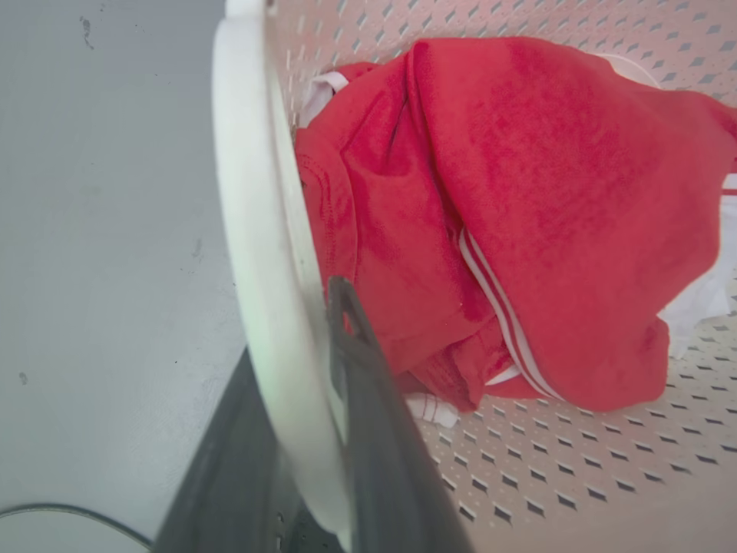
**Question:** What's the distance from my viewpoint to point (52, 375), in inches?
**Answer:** ~14.9 in

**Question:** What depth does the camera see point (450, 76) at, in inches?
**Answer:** ~7.2 in

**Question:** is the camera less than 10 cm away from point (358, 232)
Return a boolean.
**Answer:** False

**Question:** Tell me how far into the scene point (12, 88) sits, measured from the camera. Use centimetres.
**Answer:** ~37.4 cm

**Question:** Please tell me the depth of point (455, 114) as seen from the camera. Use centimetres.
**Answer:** ~18.0 cm

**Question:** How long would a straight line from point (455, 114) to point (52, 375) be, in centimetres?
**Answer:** ~47.7 cm

